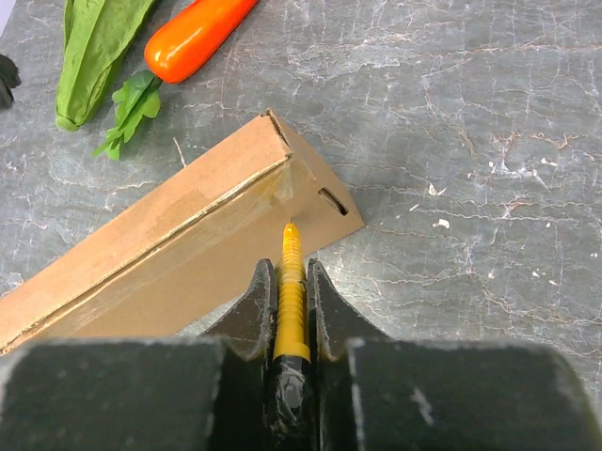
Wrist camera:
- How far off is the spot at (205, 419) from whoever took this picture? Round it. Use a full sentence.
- The spot at (205, 419) sits 4cm from the camera.
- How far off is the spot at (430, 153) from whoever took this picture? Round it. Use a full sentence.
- The spot at (430, 153) sits 27cm from the camera.
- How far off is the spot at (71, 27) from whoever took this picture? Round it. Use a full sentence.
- The spot at (71, 27) sits 35cm from the camera.
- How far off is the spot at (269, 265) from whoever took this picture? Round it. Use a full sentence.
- The spot at (269, 265) sits 14cm from the camera.
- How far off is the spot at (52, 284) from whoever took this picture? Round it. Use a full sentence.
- The spot at (52, 284) sits 20cm from the camera.
